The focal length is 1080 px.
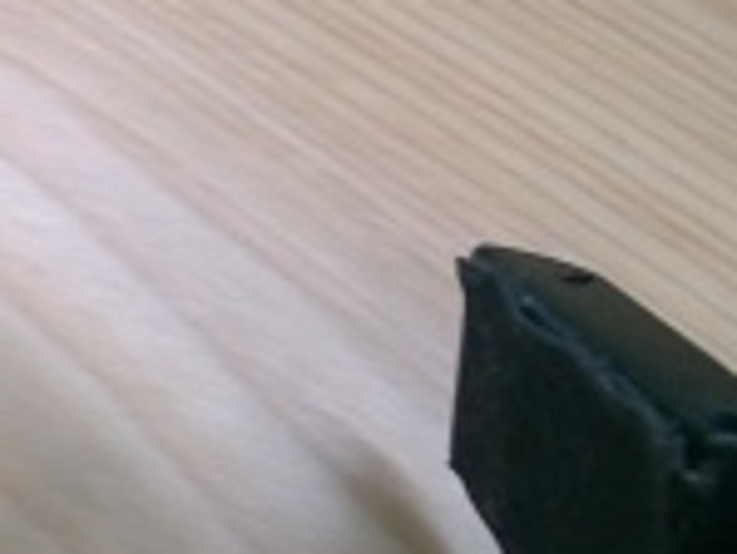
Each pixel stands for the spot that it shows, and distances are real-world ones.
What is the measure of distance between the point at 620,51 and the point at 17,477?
0.330 ft

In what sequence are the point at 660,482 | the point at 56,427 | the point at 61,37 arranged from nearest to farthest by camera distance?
the point at 660,482 → the point at 56,427 → the point at 61,37

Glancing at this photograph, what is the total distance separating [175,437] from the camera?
119 millimetres

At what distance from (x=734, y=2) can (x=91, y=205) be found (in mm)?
97

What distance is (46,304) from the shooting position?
0.124 m

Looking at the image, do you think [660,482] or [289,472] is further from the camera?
[289,472]

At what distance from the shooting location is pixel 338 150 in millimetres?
143

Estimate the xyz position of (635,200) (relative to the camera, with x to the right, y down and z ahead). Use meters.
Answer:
(0.032, -0.010, 0.148)

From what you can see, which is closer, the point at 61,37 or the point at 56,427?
the point at 56,427

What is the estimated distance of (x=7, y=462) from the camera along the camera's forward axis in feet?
0.373

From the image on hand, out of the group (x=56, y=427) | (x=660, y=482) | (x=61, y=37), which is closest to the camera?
(x=660, y=482)

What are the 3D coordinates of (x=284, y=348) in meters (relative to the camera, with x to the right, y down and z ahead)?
(-0.010, 0.008, 0.128)

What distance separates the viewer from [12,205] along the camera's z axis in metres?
0.129

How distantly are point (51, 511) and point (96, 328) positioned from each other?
22mm

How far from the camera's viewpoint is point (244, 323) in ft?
0.420

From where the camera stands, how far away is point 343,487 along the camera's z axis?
12.1 centimetres

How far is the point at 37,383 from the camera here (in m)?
0.119

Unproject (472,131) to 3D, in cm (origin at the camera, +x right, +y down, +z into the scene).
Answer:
(1.3, -1.9, 14.8)

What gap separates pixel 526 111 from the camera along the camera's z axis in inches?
5.98

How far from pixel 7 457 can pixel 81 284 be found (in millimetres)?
23

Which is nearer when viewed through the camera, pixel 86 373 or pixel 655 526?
pixel 655 526
